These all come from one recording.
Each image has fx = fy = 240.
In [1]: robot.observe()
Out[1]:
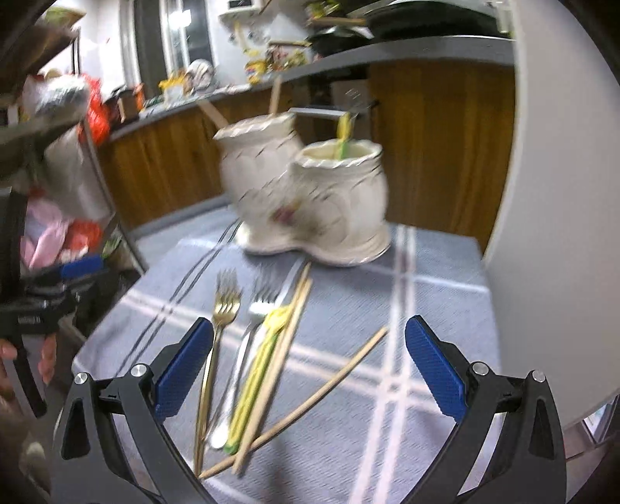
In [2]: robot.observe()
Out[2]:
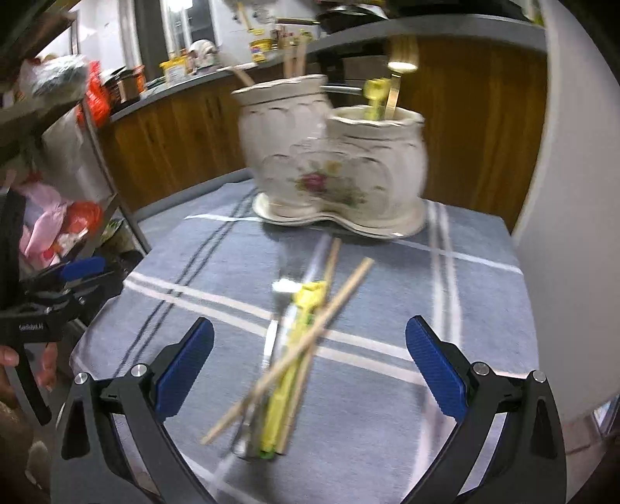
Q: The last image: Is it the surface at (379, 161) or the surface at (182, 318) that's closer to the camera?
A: That's the surface at (379, 161).
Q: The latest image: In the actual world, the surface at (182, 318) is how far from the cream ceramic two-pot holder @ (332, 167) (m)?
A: My estimate is 0.183 m.
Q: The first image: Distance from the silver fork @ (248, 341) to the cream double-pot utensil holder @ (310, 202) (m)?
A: 0.136 m or so.
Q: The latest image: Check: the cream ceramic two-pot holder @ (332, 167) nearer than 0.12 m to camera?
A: no
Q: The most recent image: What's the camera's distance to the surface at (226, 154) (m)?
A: The surface at (226, 154) sits about 1.384 m away.
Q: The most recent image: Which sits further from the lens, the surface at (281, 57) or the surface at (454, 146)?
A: I'd go with the surface at (281, 57).
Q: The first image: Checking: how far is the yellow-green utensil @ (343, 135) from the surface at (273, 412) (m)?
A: Somewhere around 0.260 m.
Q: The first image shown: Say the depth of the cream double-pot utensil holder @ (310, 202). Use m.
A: Depth: 0.208 m.
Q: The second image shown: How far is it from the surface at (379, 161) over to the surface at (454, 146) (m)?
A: Close to 0.344 m.
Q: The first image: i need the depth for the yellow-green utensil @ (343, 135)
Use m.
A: It's 0.226 m away.
